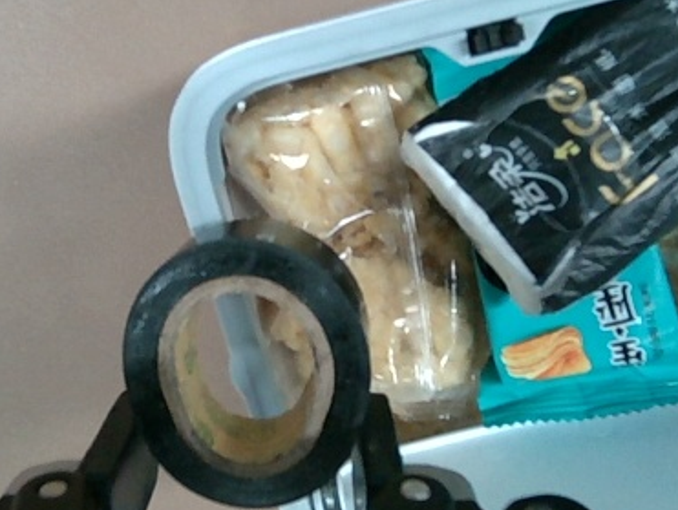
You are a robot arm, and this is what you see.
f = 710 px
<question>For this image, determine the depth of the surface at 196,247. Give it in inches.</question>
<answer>Looks like 5.4 in.</answer>
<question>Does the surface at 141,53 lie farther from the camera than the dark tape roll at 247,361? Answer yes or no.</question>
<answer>yes</answer>
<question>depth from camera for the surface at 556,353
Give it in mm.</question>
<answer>Somewhere near 197 mm.</answer>
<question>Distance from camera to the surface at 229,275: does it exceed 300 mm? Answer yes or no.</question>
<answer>no</answer>
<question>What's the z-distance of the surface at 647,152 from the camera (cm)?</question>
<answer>16.3 cm.</answer>
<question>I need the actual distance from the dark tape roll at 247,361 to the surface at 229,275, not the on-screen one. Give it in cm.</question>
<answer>Somewhere around 4.1 cm.</answer>
